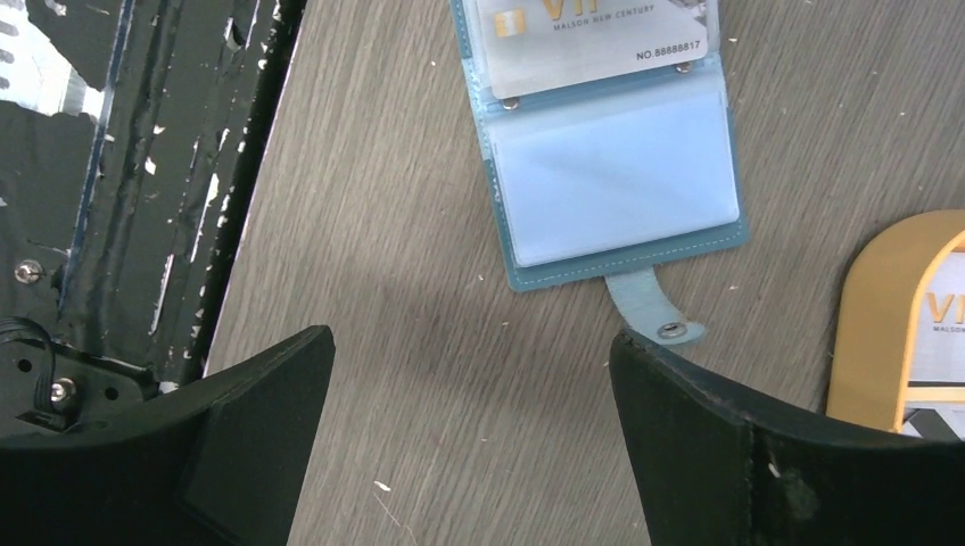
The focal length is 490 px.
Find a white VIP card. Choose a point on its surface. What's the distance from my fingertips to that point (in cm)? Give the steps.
Where the fingertips would meet: at (466, 339), depth ~ 14.9 cm
White VIP card: at (558, 42), depth ~ 18.8 cm
Forward = object depth - fingertip depth = 18.8 - 14.9 = 3.9 cm
Right of the fingertips ~ 3.4 cm
Down from the fingertips ~ -10.9 cm
Total distance = sqrt(forward**2 + right**2 + down**2) = sqrt(3.9**2 + 3.4**2 + (-10.9)**2) = 12.1 cm
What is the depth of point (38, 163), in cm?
21.0
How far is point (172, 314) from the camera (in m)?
0.223
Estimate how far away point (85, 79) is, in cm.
20.6
